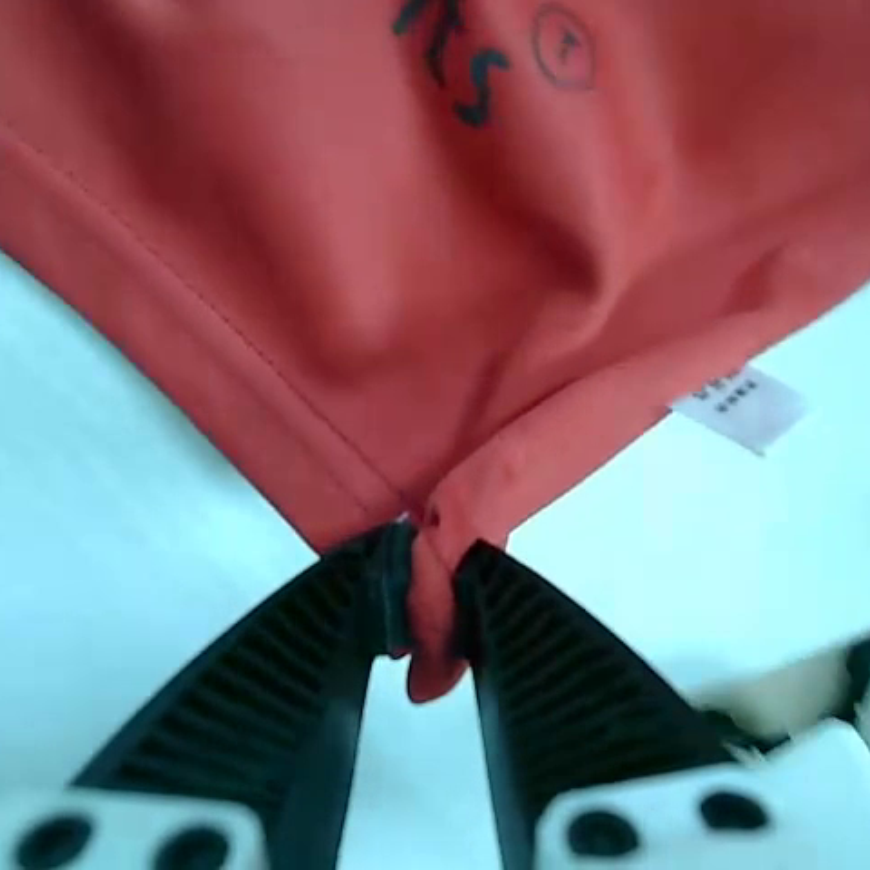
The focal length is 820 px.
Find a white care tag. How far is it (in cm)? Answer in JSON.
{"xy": [740, 405], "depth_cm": 17.6}
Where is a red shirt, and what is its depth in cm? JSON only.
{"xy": [488, 238], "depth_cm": 14.9}
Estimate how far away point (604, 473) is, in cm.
18.0
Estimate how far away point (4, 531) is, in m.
0.17
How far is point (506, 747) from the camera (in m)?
0.09
